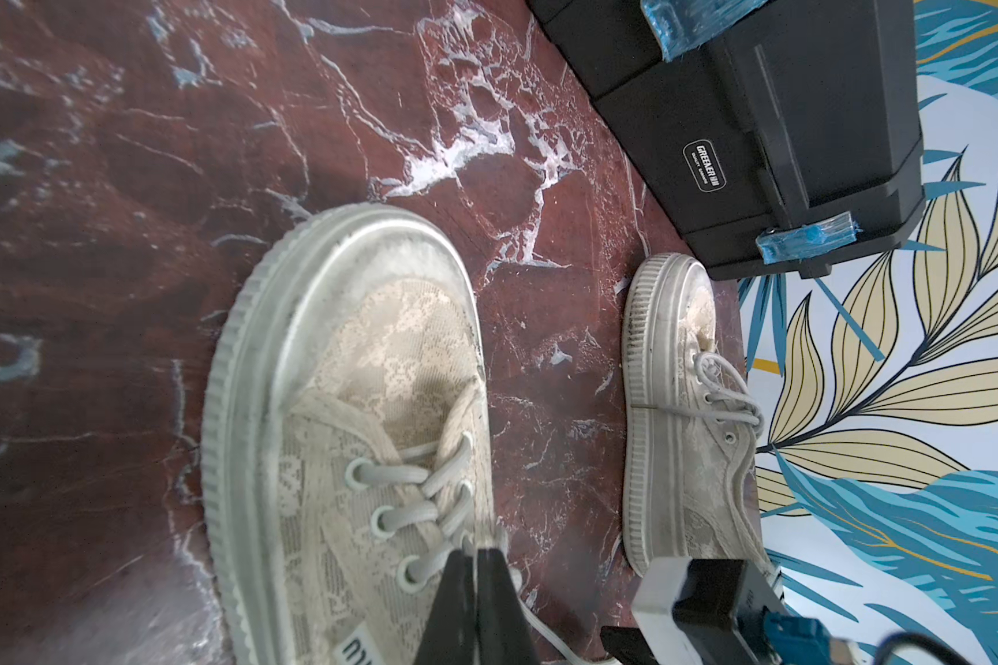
### Please find the distance between the marble near (137, 135) and the gripper's fingertips. Use m.
0.161m

### What tool-frame translation puts the tip on the black toolbox near (769, 133) (m)?
right by 0.227m / up by 0.089m / forward by 0.271m

